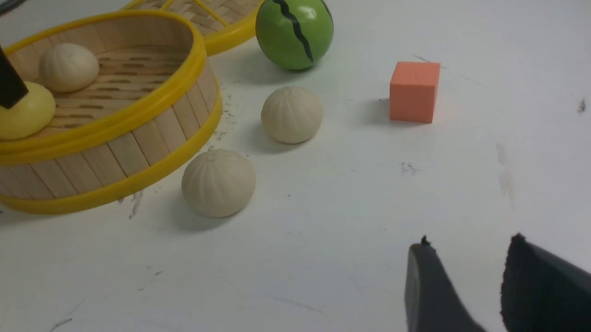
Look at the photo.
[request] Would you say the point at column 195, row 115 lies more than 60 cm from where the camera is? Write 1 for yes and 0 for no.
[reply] 0
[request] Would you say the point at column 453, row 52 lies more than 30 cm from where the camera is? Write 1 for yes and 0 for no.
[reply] 1
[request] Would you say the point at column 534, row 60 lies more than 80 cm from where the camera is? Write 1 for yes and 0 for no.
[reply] 0
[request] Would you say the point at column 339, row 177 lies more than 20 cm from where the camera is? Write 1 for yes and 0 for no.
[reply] 1
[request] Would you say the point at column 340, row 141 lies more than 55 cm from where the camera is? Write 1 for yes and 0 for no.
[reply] 0
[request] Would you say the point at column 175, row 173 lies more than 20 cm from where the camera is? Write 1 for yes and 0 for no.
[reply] 1
